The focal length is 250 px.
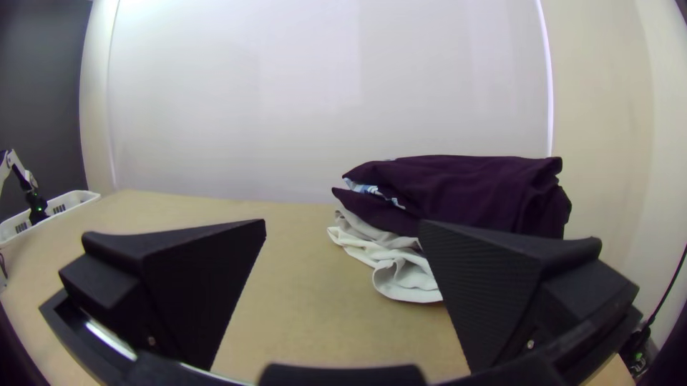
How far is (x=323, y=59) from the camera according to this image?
0.632m

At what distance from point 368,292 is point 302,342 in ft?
0.350

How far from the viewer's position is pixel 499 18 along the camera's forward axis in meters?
0.533

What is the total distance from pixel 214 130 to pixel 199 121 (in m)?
0.075

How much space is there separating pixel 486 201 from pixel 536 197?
58 millimetres

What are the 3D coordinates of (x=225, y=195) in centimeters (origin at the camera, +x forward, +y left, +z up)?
(75.1, 39.5, -10.6)

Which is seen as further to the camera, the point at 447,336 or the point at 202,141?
the point at 202,141

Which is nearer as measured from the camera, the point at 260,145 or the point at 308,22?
the point at 308,22

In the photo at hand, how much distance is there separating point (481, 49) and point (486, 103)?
0.158m

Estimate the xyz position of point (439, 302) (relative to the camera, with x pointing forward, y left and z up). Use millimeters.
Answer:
(236, -110, -161)

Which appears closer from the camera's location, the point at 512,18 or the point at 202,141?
the point at 512,18

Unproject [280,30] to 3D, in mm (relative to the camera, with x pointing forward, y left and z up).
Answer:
(628, 187, 392)

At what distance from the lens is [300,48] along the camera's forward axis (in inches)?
24.90

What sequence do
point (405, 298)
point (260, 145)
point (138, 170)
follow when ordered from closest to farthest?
point (405, 298) → point (260, 145) → point (138, 170)

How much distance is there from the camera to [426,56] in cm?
59.4

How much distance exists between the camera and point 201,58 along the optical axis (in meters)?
0.675

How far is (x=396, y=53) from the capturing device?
0.604 meters

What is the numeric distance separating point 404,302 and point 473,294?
223 mm

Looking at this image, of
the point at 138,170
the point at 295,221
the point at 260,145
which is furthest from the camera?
the point at 138,170

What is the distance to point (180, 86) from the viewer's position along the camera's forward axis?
70.4cm

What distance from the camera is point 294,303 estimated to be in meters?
0.252

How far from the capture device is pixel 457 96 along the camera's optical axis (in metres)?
0.604

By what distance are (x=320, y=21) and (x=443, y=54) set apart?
353 mm
